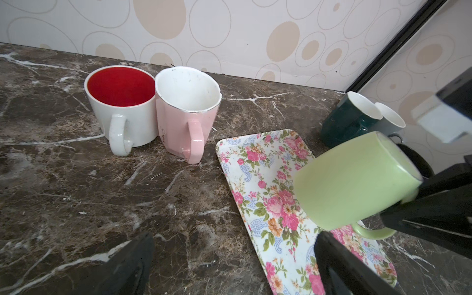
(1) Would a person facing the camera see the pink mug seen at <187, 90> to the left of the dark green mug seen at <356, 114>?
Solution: no
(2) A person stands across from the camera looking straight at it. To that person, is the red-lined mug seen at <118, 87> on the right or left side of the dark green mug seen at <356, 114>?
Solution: right
